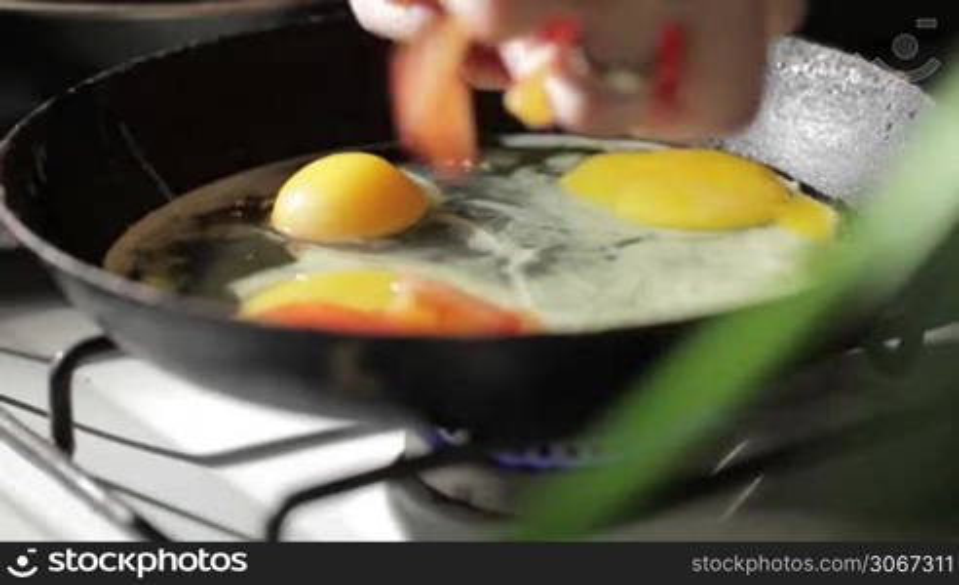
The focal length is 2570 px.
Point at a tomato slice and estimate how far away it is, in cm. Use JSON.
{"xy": [408, 314], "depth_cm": 59.3}
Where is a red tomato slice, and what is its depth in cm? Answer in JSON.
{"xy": [435, 98], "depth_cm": 65.7}
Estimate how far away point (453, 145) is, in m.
0.699
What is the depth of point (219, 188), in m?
0.689
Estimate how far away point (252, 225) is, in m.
0.672
